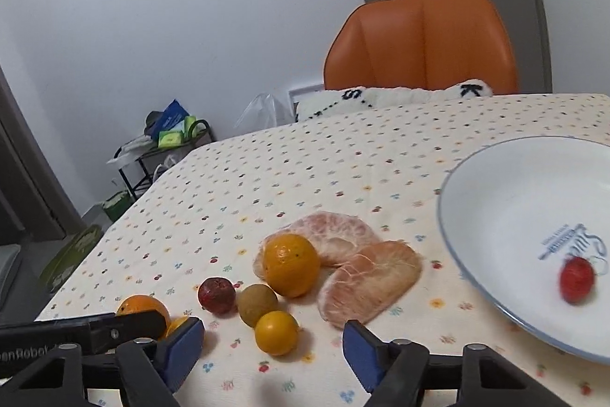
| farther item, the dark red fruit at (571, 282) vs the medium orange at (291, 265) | the medium orange |
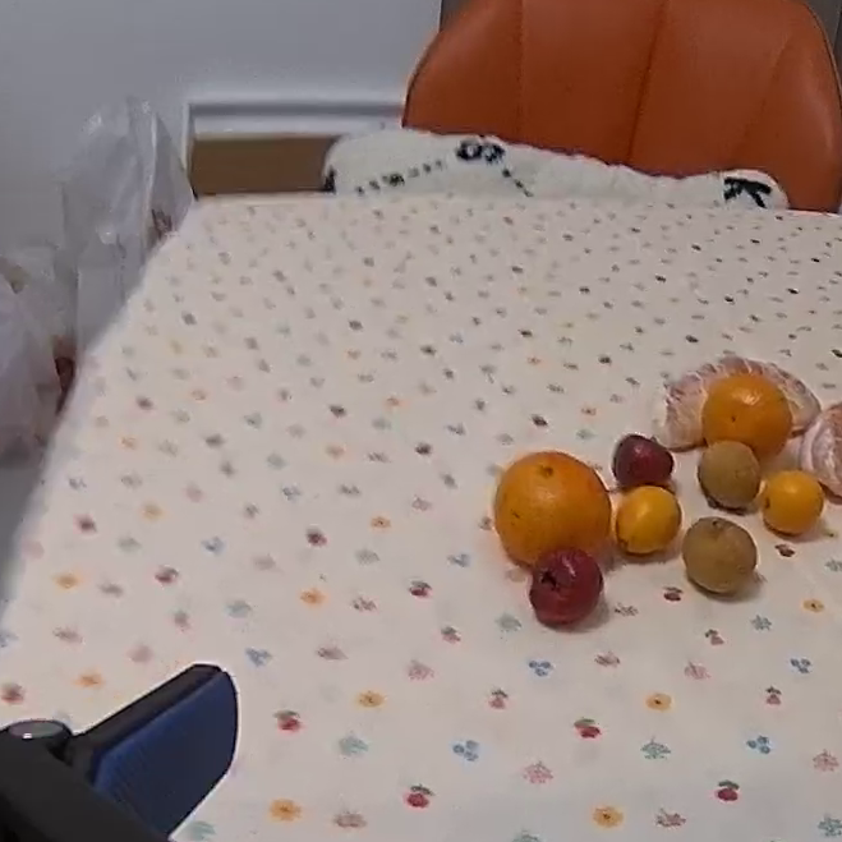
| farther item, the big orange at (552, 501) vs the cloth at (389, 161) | the cloth |
